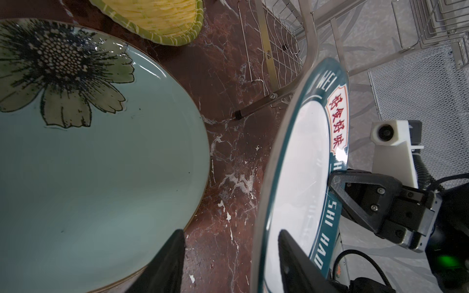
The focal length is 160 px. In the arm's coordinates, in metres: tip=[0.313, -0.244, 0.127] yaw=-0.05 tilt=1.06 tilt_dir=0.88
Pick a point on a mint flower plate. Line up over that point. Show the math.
Mint flower plate: pixel (89, 152)
Spot straight below the gripper: (155, 225)
Offset right in the picture: about -0.061 m
Offset up in the picture: about 0.058 m
Picture right, in the arm's axes = (cos(yaw), sin(yaw)) = (cos(-0.05), sin(-0.05)) = (0.999, -0.050)
Picture up, in the arm's axes = (-sin(yaw), cos(yaw)) = (0.050, 0.999)
Move = offset right * picture right + offset up * picture up = -0.061 * (0.999, -0.050) + 0.058 * (0.050, 0.999) = (-0.058, 0.061) m
Goal = tip + move = (0.313, -0.244) + (-0.058, 0.061) = (0.255, -0.183) m
Distance to move = sqrt((-0.058)^2 + 0.061^2) = 0.084 m
Lined up to begin with (within 0.02 m)? 0.084 >= 0.02, so no
